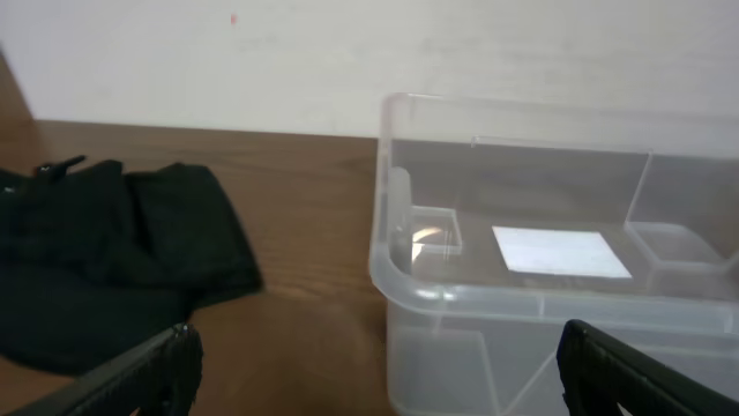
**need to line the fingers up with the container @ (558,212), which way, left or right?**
right

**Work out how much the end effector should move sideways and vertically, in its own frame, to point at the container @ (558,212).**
214mm right, 120mm down

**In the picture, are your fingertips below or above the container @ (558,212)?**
below

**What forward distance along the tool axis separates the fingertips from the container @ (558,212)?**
313mm

